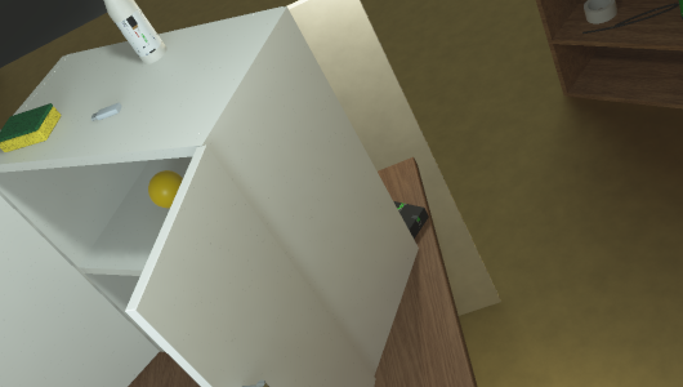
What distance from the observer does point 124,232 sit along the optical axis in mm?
1300

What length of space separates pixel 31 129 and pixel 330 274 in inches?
19.51

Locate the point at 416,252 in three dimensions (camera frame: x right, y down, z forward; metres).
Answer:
(0.138, 0.108, 1.364)

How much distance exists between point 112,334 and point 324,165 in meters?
0.586

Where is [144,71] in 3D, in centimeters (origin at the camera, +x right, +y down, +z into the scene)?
(-29.6, -18.4, 109.0)

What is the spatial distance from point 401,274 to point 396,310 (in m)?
0.065

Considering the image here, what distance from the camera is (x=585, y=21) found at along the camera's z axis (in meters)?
2.675

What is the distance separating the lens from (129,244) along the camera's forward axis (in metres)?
1.268

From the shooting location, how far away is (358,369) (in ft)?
3.783

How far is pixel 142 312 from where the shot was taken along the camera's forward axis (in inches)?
28.27

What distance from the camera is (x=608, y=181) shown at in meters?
2.486

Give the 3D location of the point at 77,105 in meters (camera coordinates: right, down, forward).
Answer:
(-0.409, -0.137, 1.112)

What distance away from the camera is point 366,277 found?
1201 millimetres

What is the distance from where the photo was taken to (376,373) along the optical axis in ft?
3.986

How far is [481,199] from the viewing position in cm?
266.5
